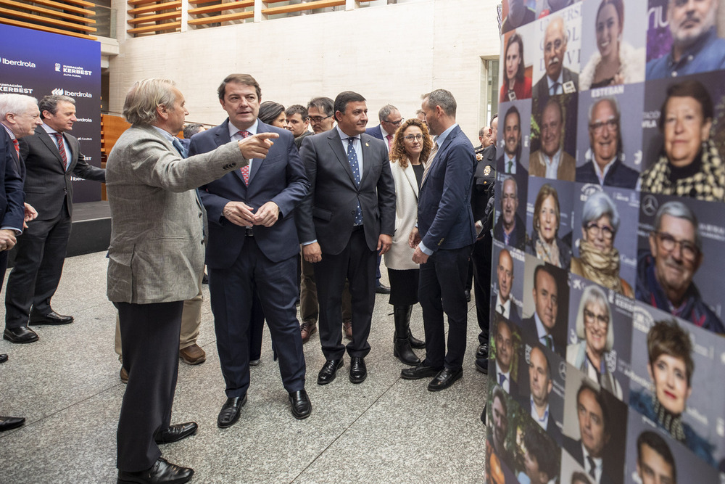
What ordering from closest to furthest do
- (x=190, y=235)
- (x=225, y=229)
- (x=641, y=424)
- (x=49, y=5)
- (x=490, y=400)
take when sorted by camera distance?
1. (x=641, y=424)
2. (x=490, y=400)
3. (x=190, y=235)
4. (x=225, y=229)
5. (x=49, y=5)

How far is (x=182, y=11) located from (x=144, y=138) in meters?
11.2

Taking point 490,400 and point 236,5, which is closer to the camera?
point 490,400

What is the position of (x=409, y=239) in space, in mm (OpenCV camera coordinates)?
(272, -13, 3102)

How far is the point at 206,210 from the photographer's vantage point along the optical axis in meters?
2.35

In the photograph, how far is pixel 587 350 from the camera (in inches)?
38.9

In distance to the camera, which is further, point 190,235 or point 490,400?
point 190,235

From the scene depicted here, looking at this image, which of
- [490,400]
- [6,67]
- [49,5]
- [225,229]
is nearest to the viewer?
[490,400]

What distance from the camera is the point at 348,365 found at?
3.18 metres

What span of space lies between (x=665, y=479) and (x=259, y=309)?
2.34m

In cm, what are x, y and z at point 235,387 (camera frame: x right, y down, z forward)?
(-61, 70, 255)

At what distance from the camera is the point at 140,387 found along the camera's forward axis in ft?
6.39

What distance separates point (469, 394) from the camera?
277 centimetres

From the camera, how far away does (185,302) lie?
314 centimetres

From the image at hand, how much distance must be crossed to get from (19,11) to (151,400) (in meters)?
11.7

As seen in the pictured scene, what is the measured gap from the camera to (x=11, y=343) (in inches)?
136

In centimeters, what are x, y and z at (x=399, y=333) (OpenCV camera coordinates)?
(22, 56, 327)

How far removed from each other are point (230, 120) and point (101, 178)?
2.07 m

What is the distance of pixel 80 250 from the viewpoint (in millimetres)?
6281

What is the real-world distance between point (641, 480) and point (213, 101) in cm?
1145

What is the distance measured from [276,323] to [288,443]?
553 millimetres

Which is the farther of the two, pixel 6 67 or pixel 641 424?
pixel 6 67

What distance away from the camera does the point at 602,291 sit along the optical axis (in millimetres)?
943
